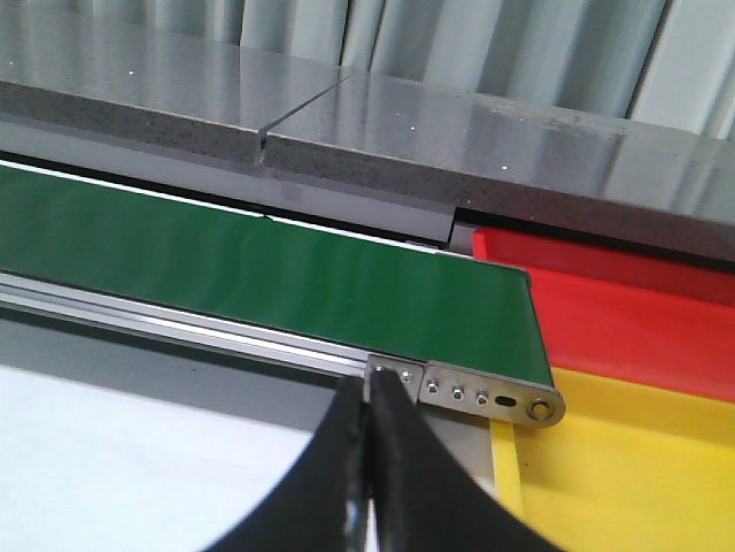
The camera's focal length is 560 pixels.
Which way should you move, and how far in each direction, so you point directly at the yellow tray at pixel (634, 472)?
Right 170 millimetres, down 184 millimetres
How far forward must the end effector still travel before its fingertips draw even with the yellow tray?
200 millimetres
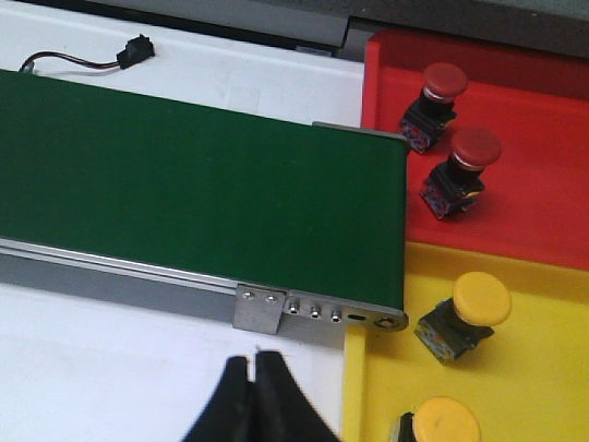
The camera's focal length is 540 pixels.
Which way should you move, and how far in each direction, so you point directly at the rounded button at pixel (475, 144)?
Right 168 millimetres, up 0 millimetres
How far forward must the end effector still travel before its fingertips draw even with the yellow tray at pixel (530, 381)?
245 millimetres
